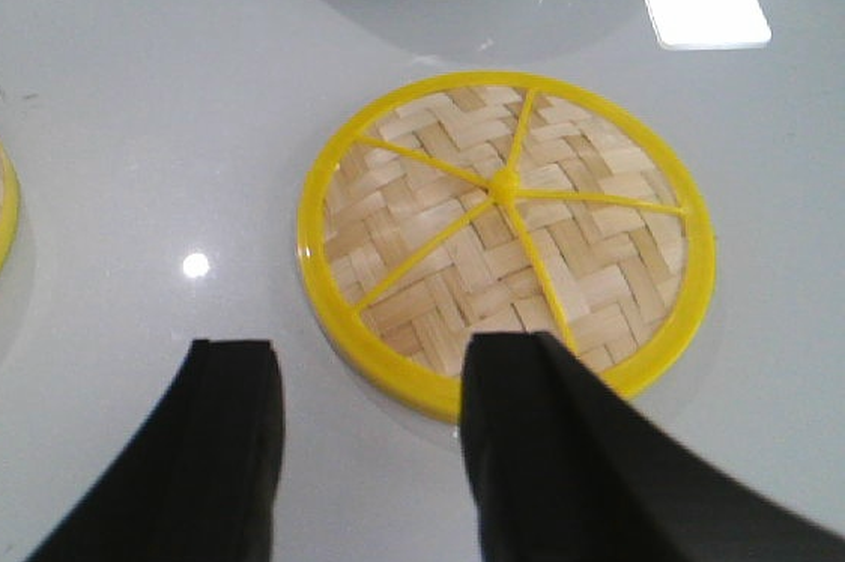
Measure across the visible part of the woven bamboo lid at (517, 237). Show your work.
Real size ≈ 21.8 cm
Edge pixels: (302, 267), (706, 212)
Apparent size = sqrt((706 - 302)^2 + (267 - 212)^2) = 408 px
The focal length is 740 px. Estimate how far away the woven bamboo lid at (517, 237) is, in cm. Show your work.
Distance = focal length * real size / apparent size = 740 * 21.8 / 408 = 39.5 cm
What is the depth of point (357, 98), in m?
0.485
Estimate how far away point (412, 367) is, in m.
0.354
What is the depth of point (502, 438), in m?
0.090
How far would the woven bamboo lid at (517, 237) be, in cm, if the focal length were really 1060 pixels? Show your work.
Distance = focal length * real size / apparent size = 1060 * 21.8 / 408 = 56.6 cm
